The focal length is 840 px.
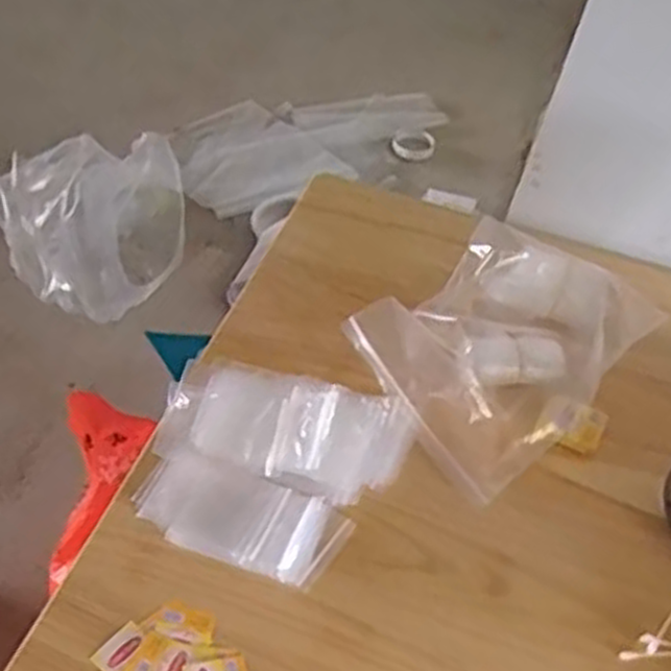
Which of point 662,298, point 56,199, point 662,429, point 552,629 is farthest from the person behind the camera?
point 56,199

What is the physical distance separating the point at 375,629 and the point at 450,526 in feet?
0.337

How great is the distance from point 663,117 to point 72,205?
0.865 metres

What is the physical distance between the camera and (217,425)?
65.2cm

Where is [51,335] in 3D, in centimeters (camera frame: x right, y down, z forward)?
(-46.8, 0.1, 135.4)

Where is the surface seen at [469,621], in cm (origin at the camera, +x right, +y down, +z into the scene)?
(9.5, 20.5, 59.1)

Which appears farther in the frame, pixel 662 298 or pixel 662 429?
pixel 662 298

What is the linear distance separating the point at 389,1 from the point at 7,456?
5.064 ft

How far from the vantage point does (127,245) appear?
58.35 inches

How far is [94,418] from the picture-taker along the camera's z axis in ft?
3.194

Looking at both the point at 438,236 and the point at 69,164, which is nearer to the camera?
the point at 438,236

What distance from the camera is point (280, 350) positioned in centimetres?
72.5

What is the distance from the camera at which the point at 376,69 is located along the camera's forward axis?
2028 mm

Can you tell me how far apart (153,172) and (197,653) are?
105.0cm

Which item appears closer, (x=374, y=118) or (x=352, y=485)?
(x=352, y=485)

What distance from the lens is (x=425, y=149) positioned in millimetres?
1766

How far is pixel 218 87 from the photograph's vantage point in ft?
6.376

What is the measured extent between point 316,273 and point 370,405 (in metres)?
0.171

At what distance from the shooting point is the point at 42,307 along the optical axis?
1.384m

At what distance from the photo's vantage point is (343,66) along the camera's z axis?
2016 millimetres

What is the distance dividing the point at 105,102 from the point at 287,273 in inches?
47.81

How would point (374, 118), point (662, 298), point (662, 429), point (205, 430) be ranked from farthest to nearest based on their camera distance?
point (374, 118) > point (662, 298) > point (662, 429) > point (205, 430)

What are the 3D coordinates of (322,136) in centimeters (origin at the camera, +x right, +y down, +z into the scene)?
(-3.4, -39.4, 179.3)
